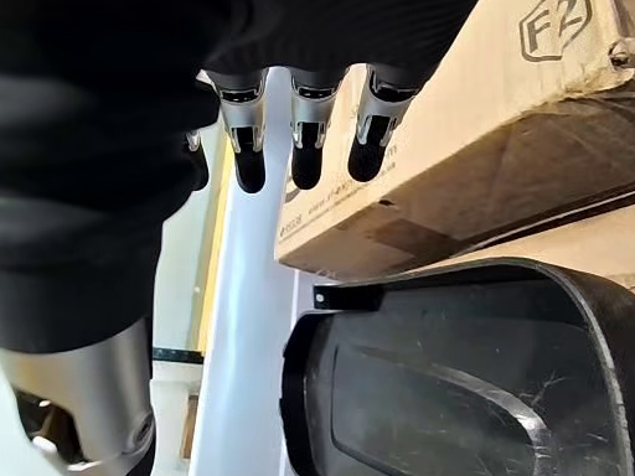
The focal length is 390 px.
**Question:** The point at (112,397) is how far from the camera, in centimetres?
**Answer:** 6.9 centimetres, roughly.

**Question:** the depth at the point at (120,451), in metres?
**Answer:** I'd say 0.077 metres.

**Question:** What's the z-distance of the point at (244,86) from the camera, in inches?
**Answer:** Approximately 5.0 inches.

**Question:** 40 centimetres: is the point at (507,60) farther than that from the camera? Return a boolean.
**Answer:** False

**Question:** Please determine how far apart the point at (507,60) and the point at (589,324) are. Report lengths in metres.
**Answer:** Best guess: 0.128 metres.

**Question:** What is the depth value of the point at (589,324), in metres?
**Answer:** Close to 0.103 metres.

